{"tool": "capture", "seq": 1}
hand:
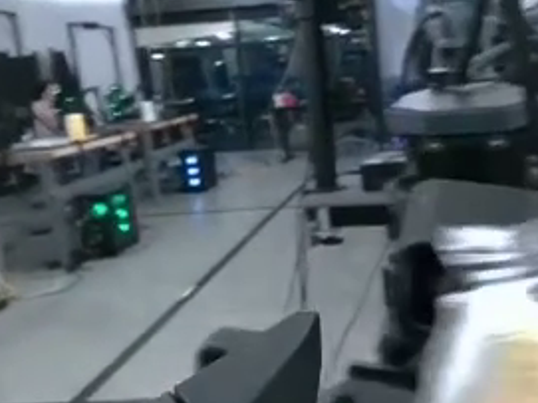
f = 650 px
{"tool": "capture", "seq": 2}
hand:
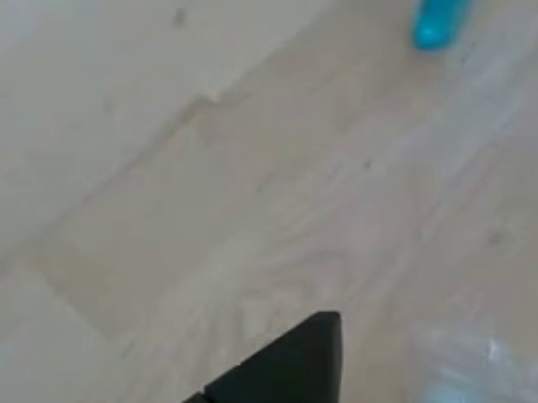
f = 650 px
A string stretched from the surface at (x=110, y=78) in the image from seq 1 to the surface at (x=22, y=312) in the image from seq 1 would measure 7.6 ft.
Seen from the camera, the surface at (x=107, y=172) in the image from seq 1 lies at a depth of 17.6 ft.
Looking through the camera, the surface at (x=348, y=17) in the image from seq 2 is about 1.0 ft away.
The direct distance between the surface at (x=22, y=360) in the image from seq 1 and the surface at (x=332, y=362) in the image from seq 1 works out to 5.0 ft.
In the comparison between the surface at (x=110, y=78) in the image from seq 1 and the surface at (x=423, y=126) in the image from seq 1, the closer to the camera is the surface at (x=423, y=126) in the image from seq 1.
